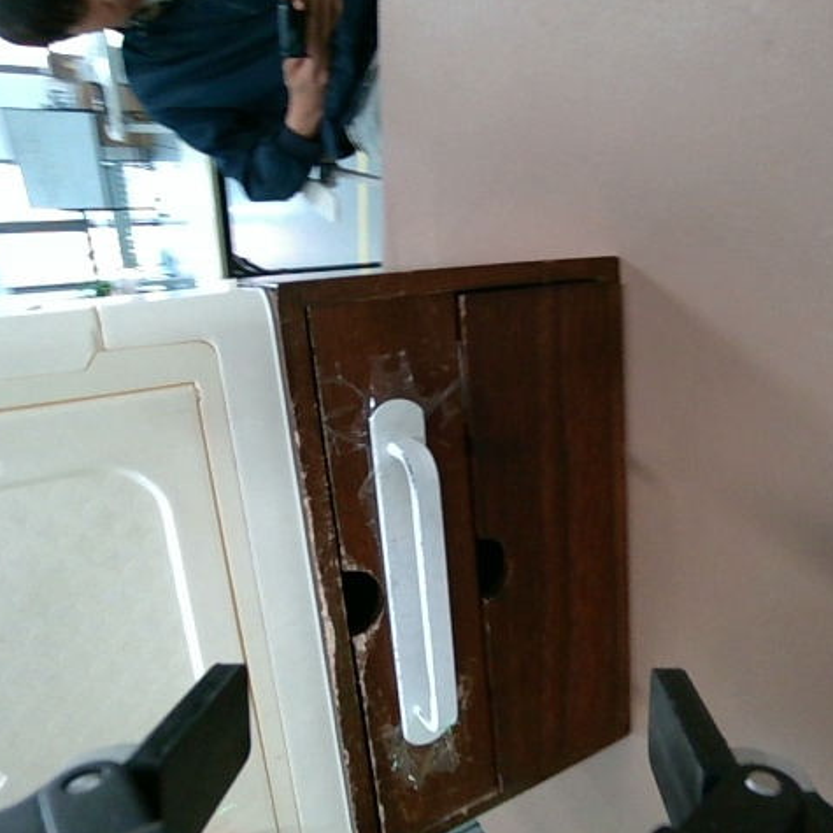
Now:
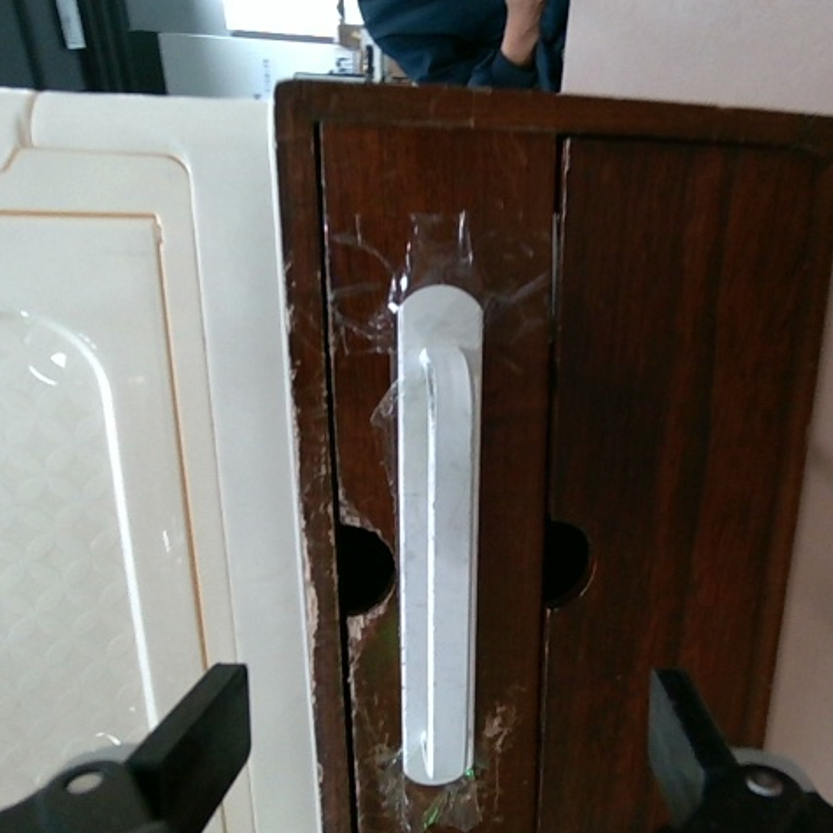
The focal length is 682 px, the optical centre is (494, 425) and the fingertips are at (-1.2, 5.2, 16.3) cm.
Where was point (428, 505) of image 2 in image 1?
[416, 544]
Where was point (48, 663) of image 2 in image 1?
[132, 728]
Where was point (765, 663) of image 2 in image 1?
[623, 604]
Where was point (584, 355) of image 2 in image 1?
[487, 427]
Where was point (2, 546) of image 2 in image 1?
[92, 644]
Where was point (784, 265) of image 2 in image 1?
[596, 350]
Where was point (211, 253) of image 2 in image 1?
[236, 402]
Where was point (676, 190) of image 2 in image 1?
[528, 316]
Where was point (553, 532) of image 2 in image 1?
[480, 546]
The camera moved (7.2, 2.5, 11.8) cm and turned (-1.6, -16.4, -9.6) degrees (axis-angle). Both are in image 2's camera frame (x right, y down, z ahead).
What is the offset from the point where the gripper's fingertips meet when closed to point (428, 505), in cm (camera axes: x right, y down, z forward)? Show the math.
Match in image 1: (416, 544)
Lens distortion: small
Without the rotation = (416, 544) rotated by (1.6, 16.4, 9.6) degrees = (594, 527)
Disparity in x = 594 - 428 = 166 px
Pixels from centre = 594 - 494 = 100 px
Depth = (focal length * move right - pixels from centre * move ahead) / disparity = (682 * 7.2 - 100 * 11.8) / 166 = (4910.4 - 1180) / 166 = 3730.4 / 166 = 22.5 cm
Right of the camera = (x - centre x) * depth / focal length = (428 - 494) * 22.5 / 682 = -2.2 cm
Down from the camera = (y - centre y) * depth / focal length = (505 - 425) * 22.5 / 682 = 2.6 cm
From the fingertips = (right, down, depth) - fingertips = (-2.2, 2.6, 22.5) - (-1.2, 5.2, 16.3) = (-1.0, -2.6, 6.2) cm
Would closing now pinch that exact spot? no
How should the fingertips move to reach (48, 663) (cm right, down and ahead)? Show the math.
Match in image 1: (132, 728)
Lens distortion: small
Without the rotation = (132, 728) rotated by (1.6, 16.4, 9.6) degrees = (319, 633)
Disparity in x = 319 - 48 = 271 px
Pixels from centre = 319 - 494 = -175 px
Depth = (focal length * move right - pixels from centre * move ahead) / disparity = (682 * 7.2 - (-175) * 11.8) / 271 = (4910.4 - (-2065)) / 271 = 6975.4 / 271 = 25.7 cm
Right of the camera ~ -17.0 cm
Down from the camera ~ 9.0 cm
From the fingertips = (right, down, depth) - fingertips = (-17.0, 9.0, 25.7) - (-1.2, 5.2, 16.3) = (-15.8, 3.8, 9.4) cm
Would closing now pinch that exact spot? no
